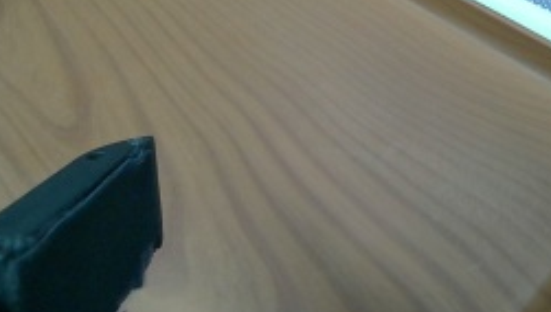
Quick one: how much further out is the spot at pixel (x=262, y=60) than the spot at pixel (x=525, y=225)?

Seen from the camera, the spot at pixel (x=262, y=60) lies further off than the spot at pixel (x=525, y=225) by about 59 millimeters.

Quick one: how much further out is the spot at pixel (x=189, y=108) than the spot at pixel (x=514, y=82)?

Seen from the camera, the spot at pixel (x=189, y=108) lies further off than the spot at pixel (x=514, y=82) by about 31 millimeters.

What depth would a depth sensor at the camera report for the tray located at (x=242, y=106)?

The camera is separated from the tray located at (x=242, y=106) by 189 millimeters.

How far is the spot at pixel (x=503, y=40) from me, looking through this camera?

In camera coordinates, the spot at pixel (x=503, y=40) has a depth of 170 millimeters.

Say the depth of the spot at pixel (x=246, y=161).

The camera sees the spot at pixel (x=246, y=161) at a depth of 176 millimeters.

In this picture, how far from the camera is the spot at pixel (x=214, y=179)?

The camera's distance to the spot at pixel (x=214, y=179) comes out to 176 millimeters.

